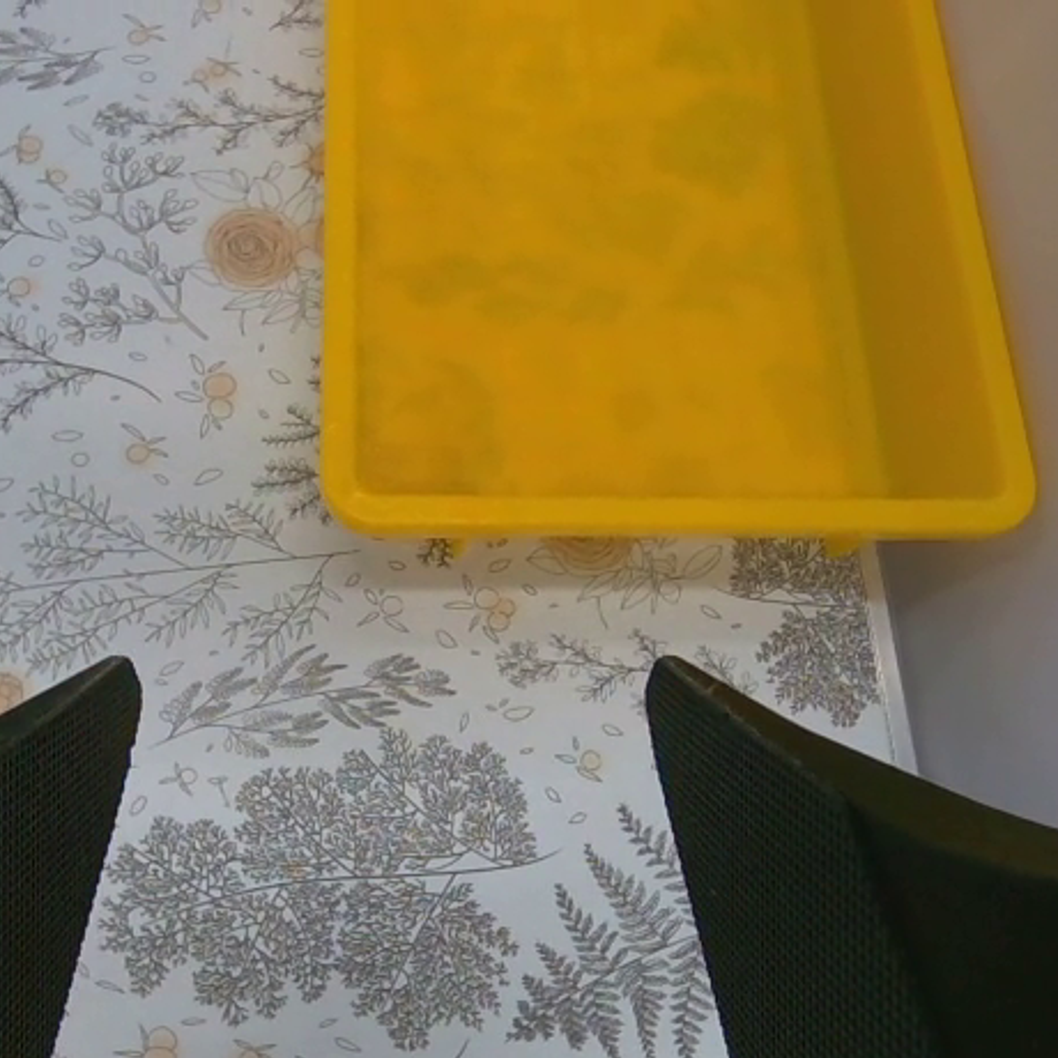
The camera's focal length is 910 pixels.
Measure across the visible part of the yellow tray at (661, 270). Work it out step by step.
Physical size ≈ 24.4 cm
Edge pixels: (327, 269), (987, 269)
Size in pixels = 987 - 327 = 660 px
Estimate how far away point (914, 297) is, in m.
0.36
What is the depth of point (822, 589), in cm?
36.1
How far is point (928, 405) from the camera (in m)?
0.35
